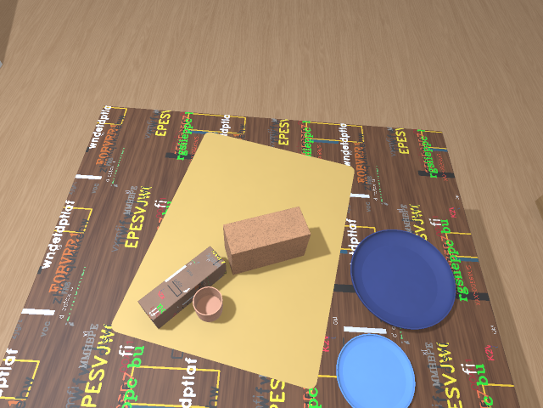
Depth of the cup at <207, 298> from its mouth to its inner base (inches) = 1.5
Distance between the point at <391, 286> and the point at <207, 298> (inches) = 14.3
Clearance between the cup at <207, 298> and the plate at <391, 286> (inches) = 9.9
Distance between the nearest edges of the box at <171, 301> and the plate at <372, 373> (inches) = 10.1
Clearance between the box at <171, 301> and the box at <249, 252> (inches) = 0.4
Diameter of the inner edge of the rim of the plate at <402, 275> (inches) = 8.0
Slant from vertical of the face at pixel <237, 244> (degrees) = 90
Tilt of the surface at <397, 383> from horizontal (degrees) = 0
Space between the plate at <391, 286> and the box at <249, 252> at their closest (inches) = 3.7
